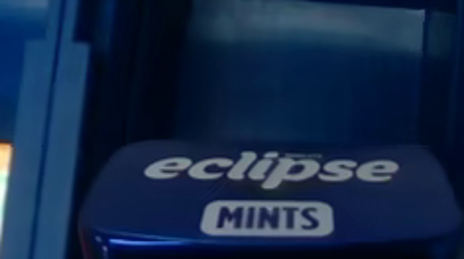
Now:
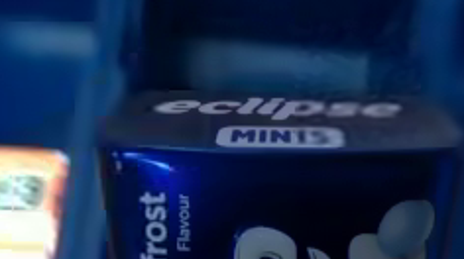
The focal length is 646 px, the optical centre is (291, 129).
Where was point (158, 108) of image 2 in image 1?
on the gripper
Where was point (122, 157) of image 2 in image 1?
on the gripper
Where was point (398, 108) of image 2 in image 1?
on the gripper
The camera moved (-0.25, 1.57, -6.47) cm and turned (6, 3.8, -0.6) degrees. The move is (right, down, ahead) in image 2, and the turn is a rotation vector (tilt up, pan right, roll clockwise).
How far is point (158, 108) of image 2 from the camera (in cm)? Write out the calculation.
Same point in image 1: it moves with the camera, so can't triangulate
Depth by eye: about 7.7 cm
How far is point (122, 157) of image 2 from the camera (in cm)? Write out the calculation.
Same point in image 1: it moves with the camera, so can't triangulate
Depth by eye: about 6.6 cm
